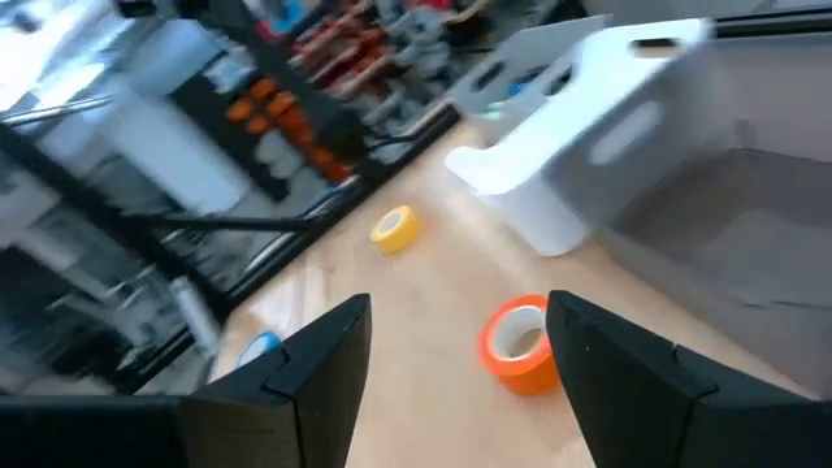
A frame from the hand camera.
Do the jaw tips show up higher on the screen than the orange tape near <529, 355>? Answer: Yes.
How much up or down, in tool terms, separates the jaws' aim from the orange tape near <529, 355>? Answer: Down by 104 mm.
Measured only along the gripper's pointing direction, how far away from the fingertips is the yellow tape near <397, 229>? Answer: 387 mm.
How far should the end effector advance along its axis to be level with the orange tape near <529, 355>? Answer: 121 mm.
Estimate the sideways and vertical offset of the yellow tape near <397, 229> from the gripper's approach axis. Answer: Left by 36 mm / down by 116 mm.
